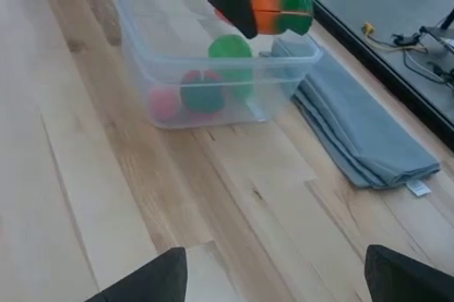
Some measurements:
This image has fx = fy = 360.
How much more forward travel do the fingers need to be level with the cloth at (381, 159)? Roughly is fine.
roughly 0.27m
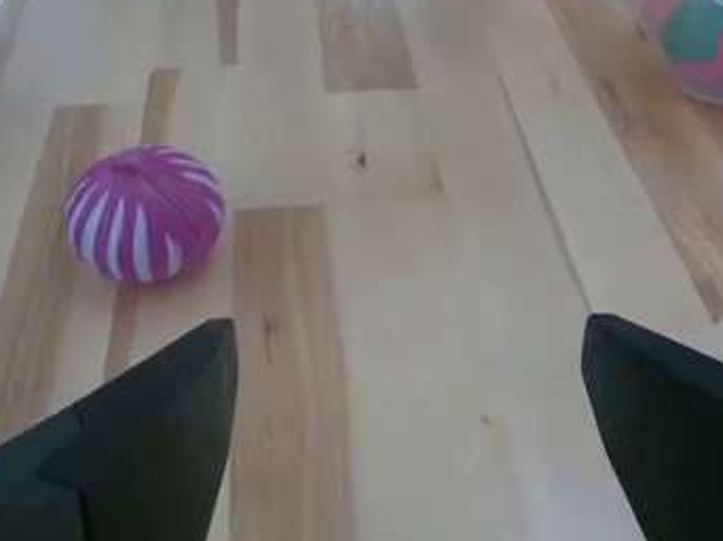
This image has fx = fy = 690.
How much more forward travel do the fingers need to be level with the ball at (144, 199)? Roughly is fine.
roughly 0.13m
